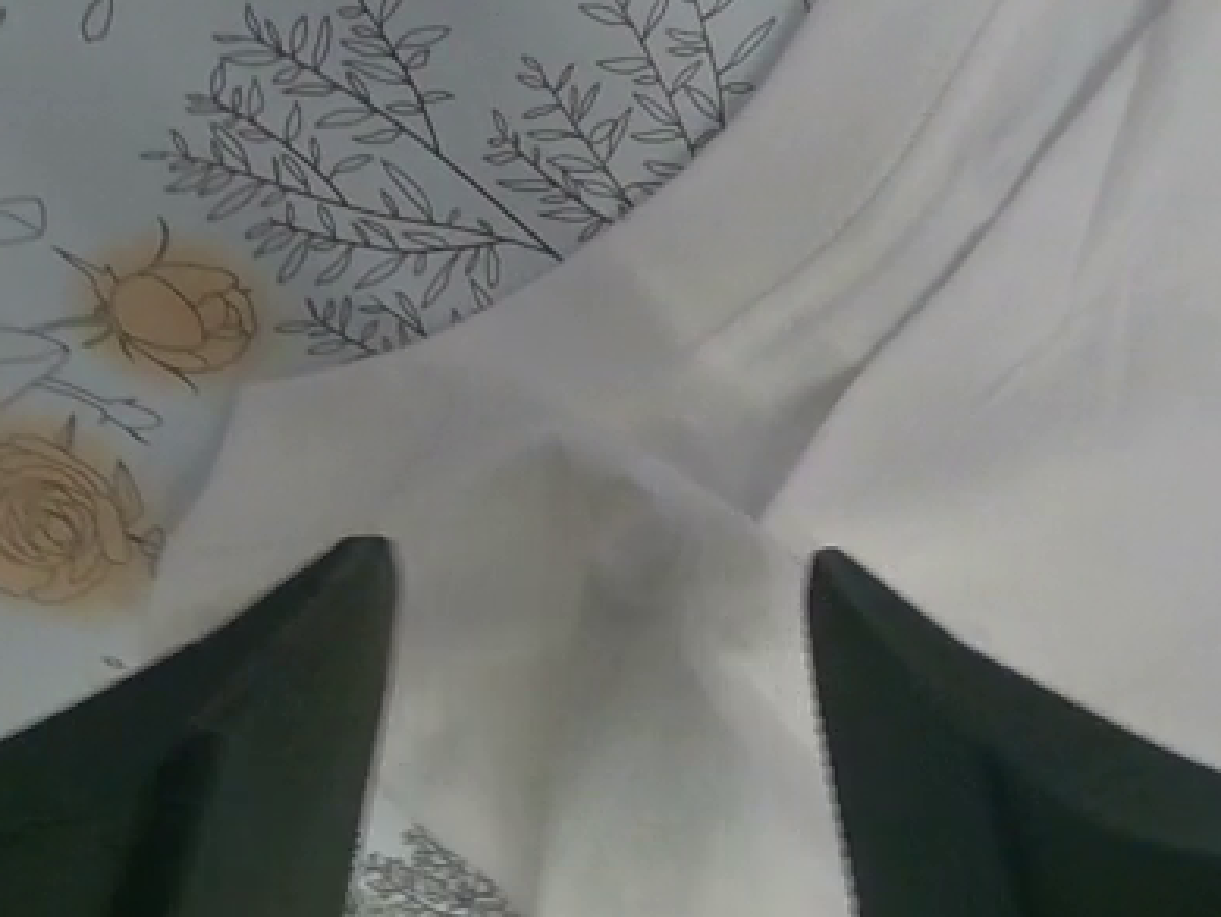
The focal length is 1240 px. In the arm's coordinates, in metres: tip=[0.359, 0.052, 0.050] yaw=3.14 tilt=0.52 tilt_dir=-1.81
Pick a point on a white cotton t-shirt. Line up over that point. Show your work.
White cotton t-shirt: pixel (1137, 281)
Spot straight below the gripper: (569, 499)
Error right in the picture ≈ 0.084 m
Error up in the picture ≈ 0.026 m
Picture right, in the arm's axes = (cos(yaw), sin(yaw)) = (cos(3.14), sin(3.14)) = (-1.000, 0.002)
Picture up, in the arm's axes = (-sin(yaw), cos(yaw)) = (-0.002, -1.000)
Move = error right * picture right + error up * picture up = 0.084 * (-1.000, 0.002) + 0.026 * (-0.002, -1.000) = (-0.084, -0.026) m
New position = tip + move = (0.359, 0.052) + (-0.084, -0.026) = (0.275, 0.026) m
Length of the move = sqrt((-0.084)^2 + (-0.026)^2) = 0.088 m
Lined up before moving (within 0.02 m)? 0.088 >= 0.02, so no
